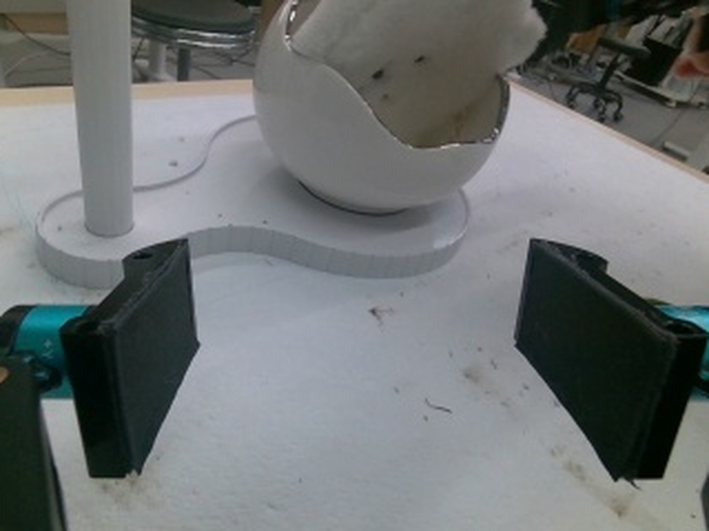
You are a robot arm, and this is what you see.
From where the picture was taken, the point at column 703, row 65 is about 28.1 centimetres away.
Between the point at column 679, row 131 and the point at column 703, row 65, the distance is 385.6 centimetres.
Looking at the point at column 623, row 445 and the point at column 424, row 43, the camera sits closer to the point at column 623, row 445.
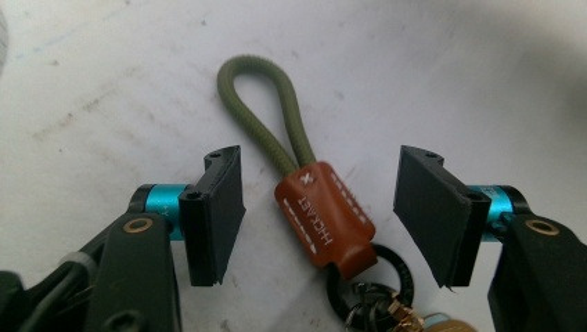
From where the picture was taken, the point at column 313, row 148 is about 13.2 centimetres away.
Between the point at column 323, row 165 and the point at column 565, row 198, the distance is 13.1 centimetres.
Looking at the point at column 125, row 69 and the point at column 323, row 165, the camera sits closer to the point at column 323, row 165.
